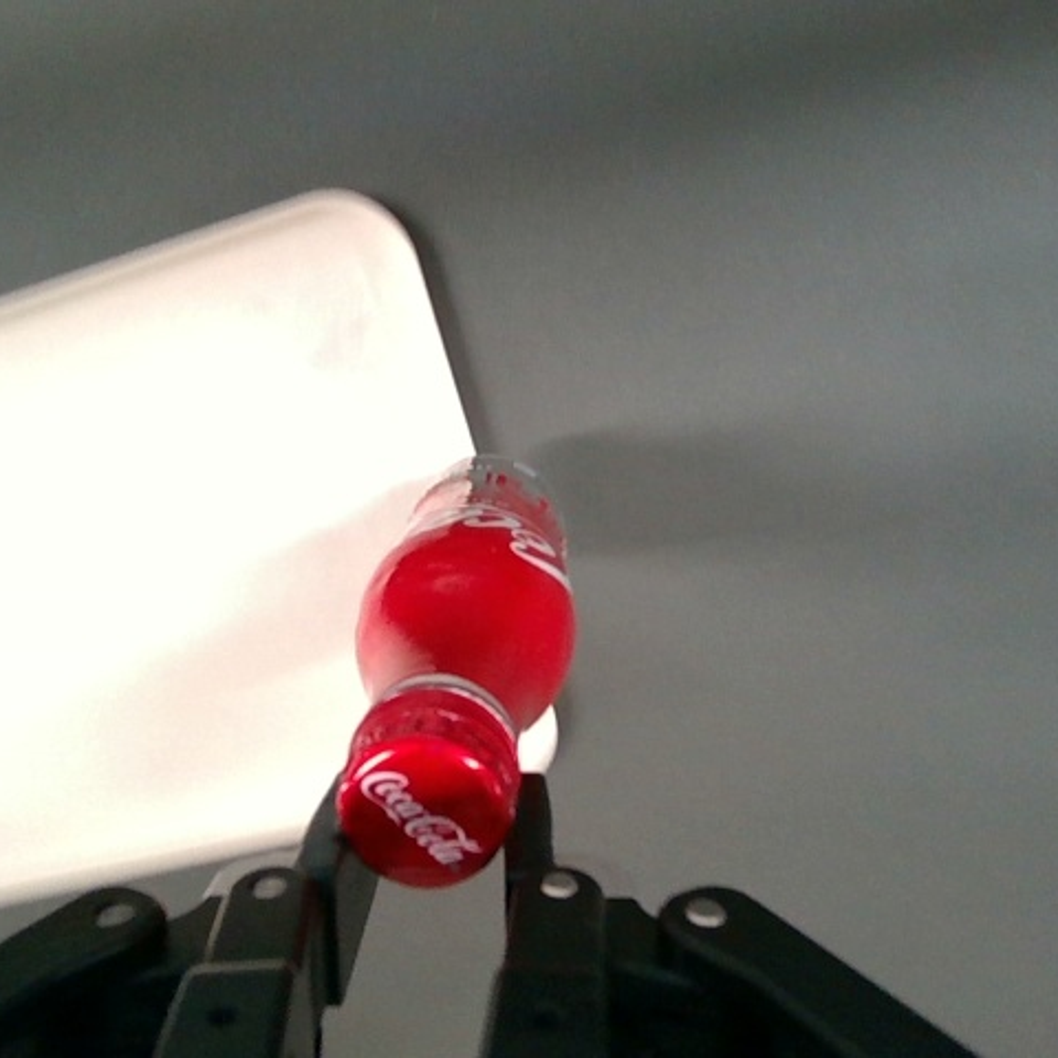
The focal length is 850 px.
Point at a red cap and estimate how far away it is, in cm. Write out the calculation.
Position in the image: (428, 794)
Endpoints: (403, 883), (459, 683)
Apparent size = √((459 - 403)² + (883 - 683)²) = 208 px
Actual size ≈ 3.2 cm
Distance from the camera = focal length × actual size / apparent size = 850 × 3.2 / 208 = 13.1 cm
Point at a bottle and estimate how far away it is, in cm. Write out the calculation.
Position in the image: (466, 627)
Endpoints: (359, 651), (557, 691)
Apparent size = √((557 - 359)² + (691 - 651)²) = 202 px
Actual size ≈ 4.3 cm
Distance from the camera = focal length × actual size / apparent size = 850 × 4.3 / 202 = 18.1 cm
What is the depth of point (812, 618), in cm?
36.6
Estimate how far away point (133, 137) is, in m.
0.328
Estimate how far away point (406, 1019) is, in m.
0.444
